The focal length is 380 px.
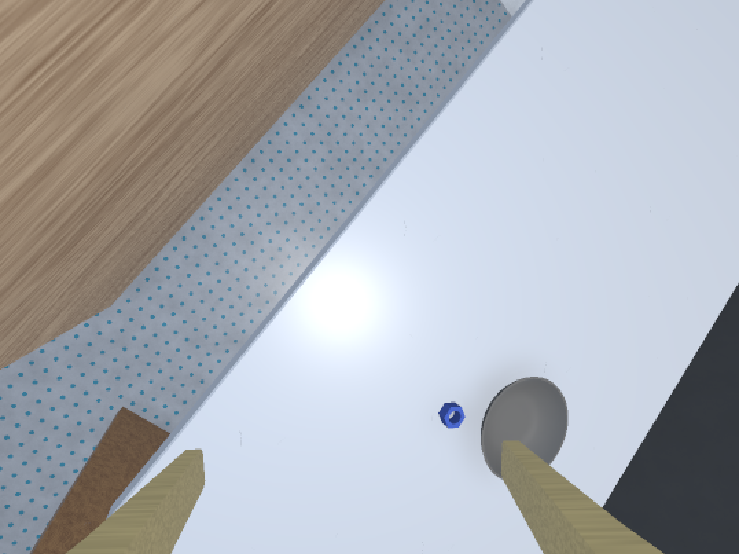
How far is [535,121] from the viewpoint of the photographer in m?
0.47

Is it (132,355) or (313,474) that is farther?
(132,355)

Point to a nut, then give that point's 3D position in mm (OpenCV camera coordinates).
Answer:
(448, 411), at (92, 159, 449)

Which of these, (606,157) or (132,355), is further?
(132,355)

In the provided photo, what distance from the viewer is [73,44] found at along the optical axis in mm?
150

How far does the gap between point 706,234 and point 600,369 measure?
28.7cm

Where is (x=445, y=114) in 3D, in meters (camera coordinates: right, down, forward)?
(0.085, -0.183, 0.427)

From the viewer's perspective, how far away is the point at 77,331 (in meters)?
0.84

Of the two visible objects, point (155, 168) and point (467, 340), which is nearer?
point (155, 168)

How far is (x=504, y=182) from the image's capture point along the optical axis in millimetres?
464

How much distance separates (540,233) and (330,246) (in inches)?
11.00

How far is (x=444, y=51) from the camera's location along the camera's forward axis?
1109 millimetres

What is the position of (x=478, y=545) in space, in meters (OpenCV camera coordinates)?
(0.143, 0.353, 0.503)

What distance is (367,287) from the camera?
1.350ft

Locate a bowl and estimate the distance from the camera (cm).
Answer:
(525, 421), 50.7 cm

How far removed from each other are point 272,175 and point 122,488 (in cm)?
73.8

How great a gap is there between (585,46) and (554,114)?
3.97 inches

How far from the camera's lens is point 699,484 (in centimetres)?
73.1

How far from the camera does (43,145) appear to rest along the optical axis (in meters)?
0.18
